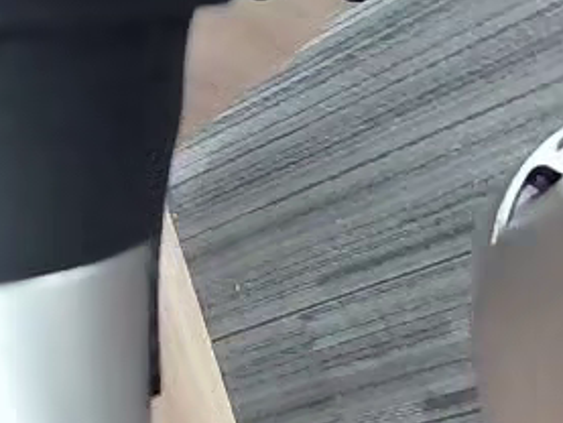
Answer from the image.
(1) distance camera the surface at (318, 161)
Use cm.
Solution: Roughly 63.4 cm from the viewpoint.
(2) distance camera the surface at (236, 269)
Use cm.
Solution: Roughly 68.0 cm from the viewpoint.
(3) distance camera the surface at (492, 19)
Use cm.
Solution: Roughly 55.7 cm from the viewpoint.
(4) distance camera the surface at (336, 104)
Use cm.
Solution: Roughly 62.2 cm from the viewpoint.
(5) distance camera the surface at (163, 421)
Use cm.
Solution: Roughly 66.8 cm from the viewpoint.
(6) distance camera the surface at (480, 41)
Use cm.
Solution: Roughly 56.3 cm from the viewpoint.
